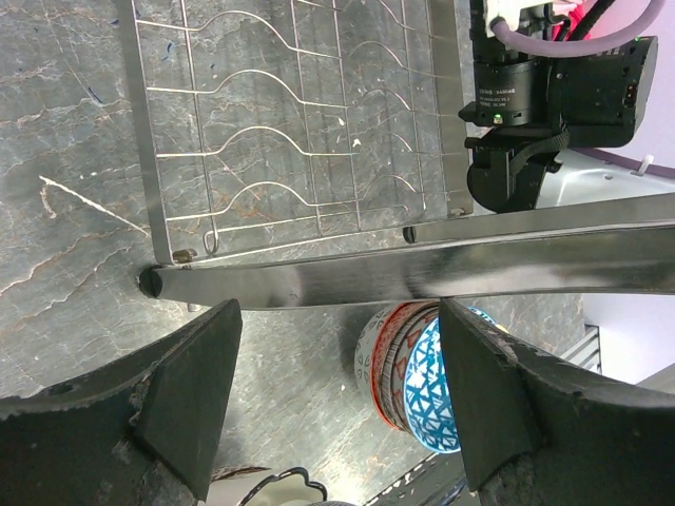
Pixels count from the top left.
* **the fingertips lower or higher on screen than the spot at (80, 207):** lower
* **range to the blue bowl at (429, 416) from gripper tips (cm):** 20.0
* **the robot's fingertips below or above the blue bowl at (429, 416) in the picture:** above
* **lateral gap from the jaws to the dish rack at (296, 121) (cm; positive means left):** +3.6
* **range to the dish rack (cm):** 35.4
